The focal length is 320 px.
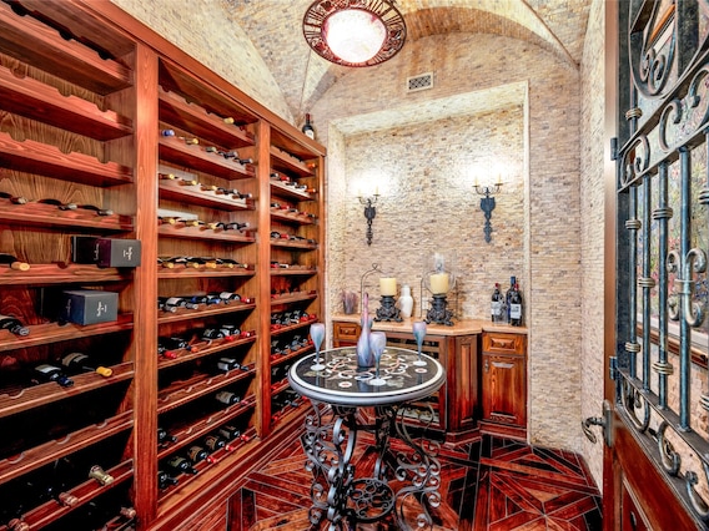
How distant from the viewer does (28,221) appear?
1576 mm

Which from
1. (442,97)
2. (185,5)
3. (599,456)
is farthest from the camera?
(442,97)

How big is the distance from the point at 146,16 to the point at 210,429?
300cm

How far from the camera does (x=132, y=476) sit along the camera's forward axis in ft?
6.17

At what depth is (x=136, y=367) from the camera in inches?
75.1

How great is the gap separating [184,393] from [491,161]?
12.0 feet

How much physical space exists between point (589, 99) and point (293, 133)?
265cm

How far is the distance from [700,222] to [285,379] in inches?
126

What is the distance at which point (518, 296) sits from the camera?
3.18 m

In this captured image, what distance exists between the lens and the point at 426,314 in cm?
372

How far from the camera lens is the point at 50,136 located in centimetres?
189

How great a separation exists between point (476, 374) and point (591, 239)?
5.20ft

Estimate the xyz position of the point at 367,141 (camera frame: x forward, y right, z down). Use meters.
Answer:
(4.24, 0.19, -1.63)

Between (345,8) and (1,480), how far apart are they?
2979 millimetres

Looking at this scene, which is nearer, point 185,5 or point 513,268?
point 185,5

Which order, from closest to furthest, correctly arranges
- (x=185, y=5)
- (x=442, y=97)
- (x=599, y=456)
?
(x=599, y=456) < (x=185, y=5) < (x=442, y=97)

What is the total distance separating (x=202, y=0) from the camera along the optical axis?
286cm

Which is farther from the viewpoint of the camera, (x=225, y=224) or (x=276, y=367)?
(x=276, y=367)

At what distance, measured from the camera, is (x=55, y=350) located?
1902 millimetres

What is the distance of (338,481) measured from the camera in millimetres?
1943

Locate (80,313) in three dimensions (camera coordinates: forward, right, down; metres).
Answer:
(1.65, -1.33, 0.23)

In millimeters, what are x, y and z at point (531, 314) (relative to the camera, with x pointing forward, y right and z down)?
(2938, 1663, 462)
